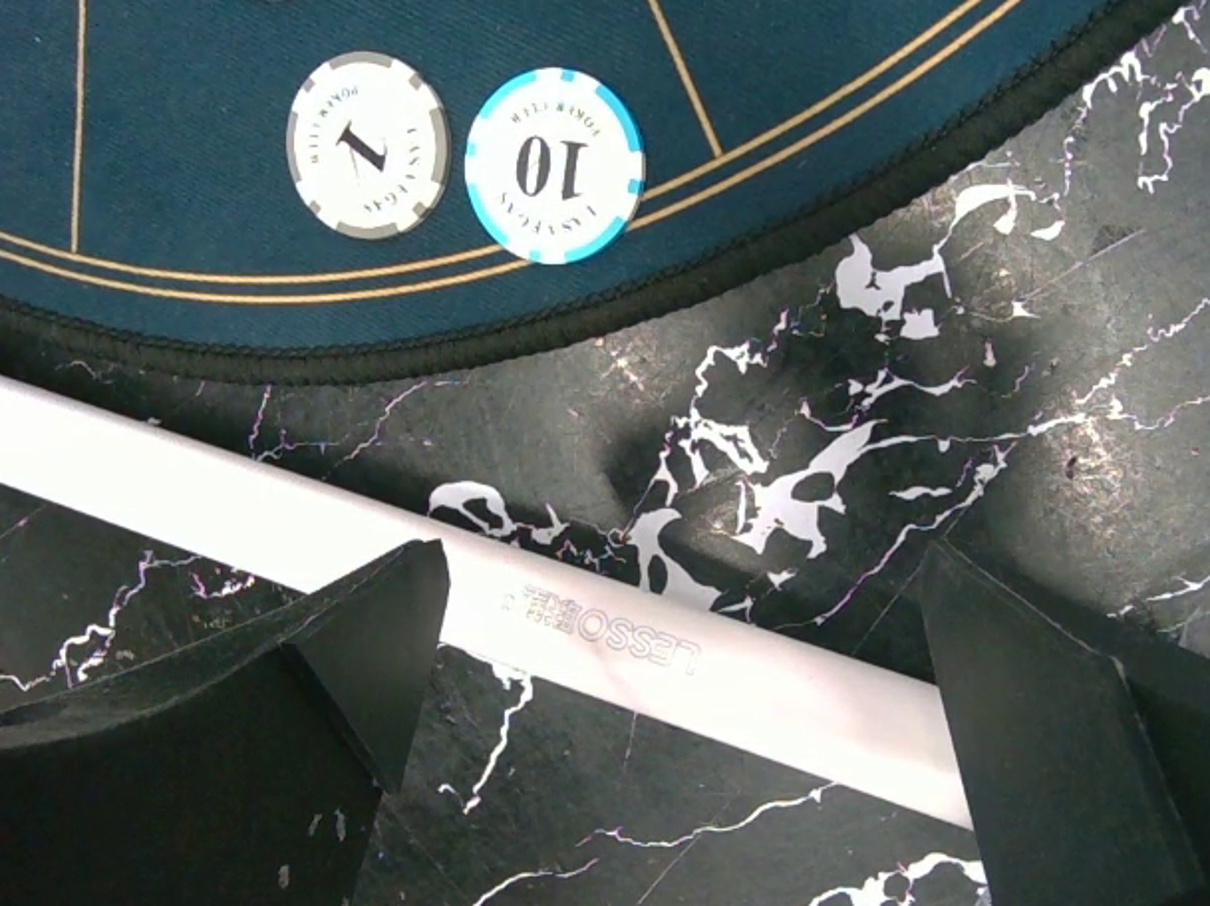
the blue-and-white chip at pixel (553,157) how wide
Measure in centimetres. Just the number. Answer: 4.0
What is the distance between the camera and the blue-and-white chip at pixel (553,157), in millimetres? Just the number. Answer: 182
